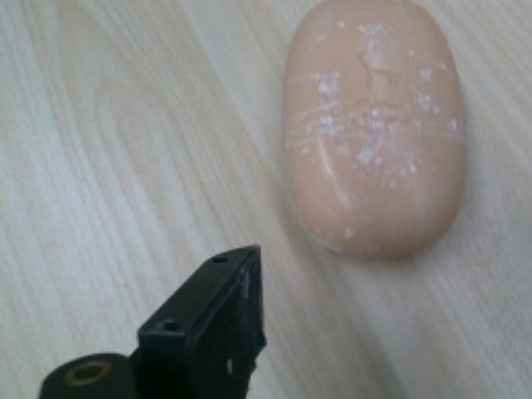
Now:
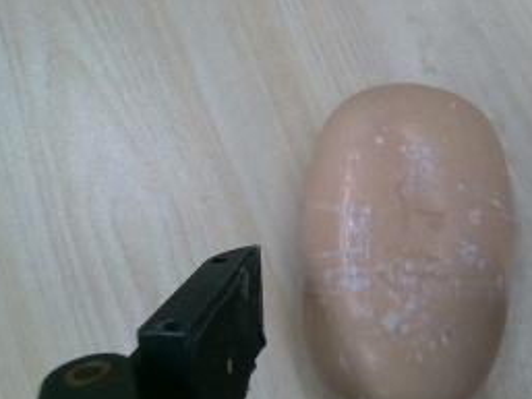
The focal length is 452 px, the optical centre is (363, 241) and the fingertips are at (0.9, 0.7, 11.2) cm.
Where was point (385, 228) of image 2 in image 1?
[352, 86]
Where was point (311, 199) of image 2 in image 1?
[290, 77]
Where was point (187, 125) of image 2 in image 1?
[180, 52]
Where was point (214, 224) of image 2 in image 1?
[208, 127]
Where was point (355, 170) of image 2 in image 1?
[323, 47]
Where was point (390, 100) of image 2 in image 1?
out of view
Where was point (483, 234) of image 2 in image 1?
[435, 88]
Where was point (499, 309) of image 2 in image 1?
[457, 147]
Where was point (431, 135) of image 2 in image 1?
[383, 17]
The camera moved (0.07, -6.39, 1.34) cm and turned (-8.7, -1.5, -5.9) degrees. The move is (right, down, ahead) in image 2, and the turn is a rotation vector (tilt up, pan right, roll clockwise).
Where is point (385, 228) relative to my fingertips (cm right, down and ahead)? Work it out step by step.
Same point in image 1: (352, 86)
Lens distortion: small
Without the rotation = (352, 86) rotated by (8.7, 1.5, 5.9) degrees = (384, 5)
Disparity in y = 5 − 228 = -223 px
Pixels from centre = 5 − 241 = -236 px
Depth = (focal length × move down − pixels from centre × move ahead) / disparity = (452 × (-6.39) − (-236) × 1.34) / (-223) = (-2888.28 − (-316.24)) / (-223) = -2572.04 / (-223) = 11.5 cm
Right of the camera = (x − centre x) × depth / focal length = (385 − 363) × 11.5 / 452 = 0.6 cm
Down from the camera = (y − centre y) × depth / focal length = (228 − 241) × 11.5 / 452 = -0.3 cm
Offset = (right, down, depth) − fingertips = (0.6, -0.3, 11.5) − (0.9, 0.7, 11.2) = (-0.3, -1.0, 0.3) cm
Would the fingertips close on that exact spot? maybe
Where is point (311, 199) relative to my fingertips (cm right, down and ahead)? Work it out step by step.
Same point in image 1: (290, 77)
Lens distortion: small
Without the rotation = (290, 77) rotated by (8.7, 1.5, 5.9) degrees = (319, -12)
Disparity in y = -12 − 199 = -211 px
Pixels from centre = -12 − 241 = -253 px
Depth = (focal length × move down − pixels from centre × move ahead) / disparity = (452 × (-6.39) − (-253) × 1.34) / (-211) = (-2888.28 − (-339.02)) / (-211) = -2549.26 / (-211) = 12.1 cm
Right of the camera = (x − centre x) × depth / focal length = (311 − 363) × 12.1 / 452 = -1.4 cm
Down from the camera = (y − centre y) × depth / focal length = (199 − 241) × 12.1 / 452 = -1.1 cm
Offset = (right, down, depth) − fingertips = (-1.4, -1.1, 12.1) − (0.9, 0.7, 11.2) = (-2.3, -1.8, 0.9) cm
Would the fingertips close on that exact spot? maybe
